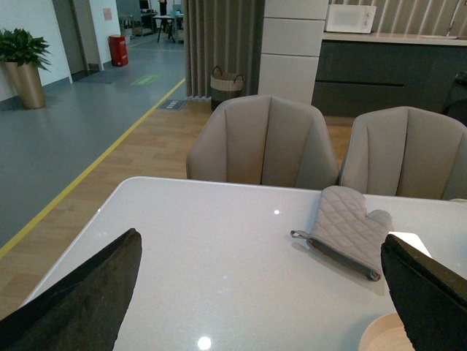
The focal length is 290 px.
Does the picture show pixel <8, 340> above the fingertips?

No.

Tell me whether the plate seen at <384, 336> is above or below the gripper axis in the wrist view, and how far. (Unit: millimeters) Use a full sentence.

The vertical component of the plate seen at <384, 336>'s offset from the gripper axis, in the wrist image, is 336 mm down.

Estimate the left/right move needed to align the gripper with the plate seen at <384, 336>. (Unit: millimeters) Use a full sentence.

For the fingers to line up with the plate seen at <384, 336>, the hand should shift 211 mm to the right.

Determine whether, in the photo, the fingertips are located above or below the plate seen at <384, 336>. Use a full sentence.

In the photo, the fingertips are above the plate seen at <384, 336>.

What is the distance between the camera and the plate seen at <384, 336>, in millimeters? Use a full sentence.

The plate seen at <384, 336> appears at a camera distance of 418 mm.

